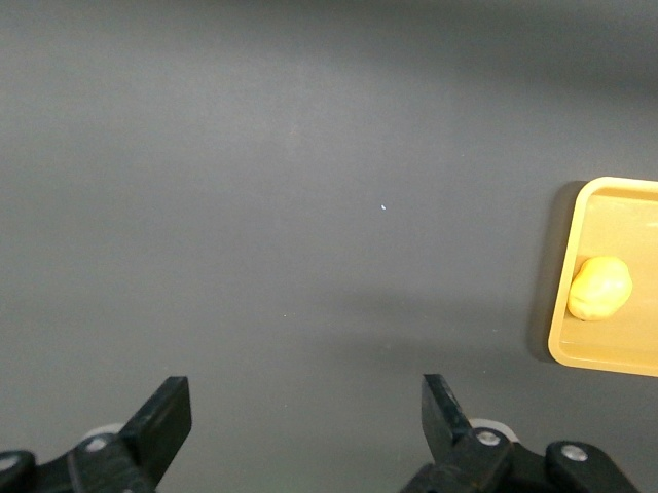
which farther the potato at (599, 289) or the point at (265, 354) ... the point at (265, 354)
the point at (360, 431) camera distance ... 61.6 cm
line length the potato at (599, 289) to the point at (203, 261) ... 54.5 cm
the point at (57, 184) ↔ the point at (265, 354) distance ... 39.9 cm
distance camera to the point at (87, 356) ... 62.1 cm
direct distance the point at (618, 283)–the point at (87, 356) ... 77.1 cm
the point at (203, 261) camera depth ... 58.8 cm
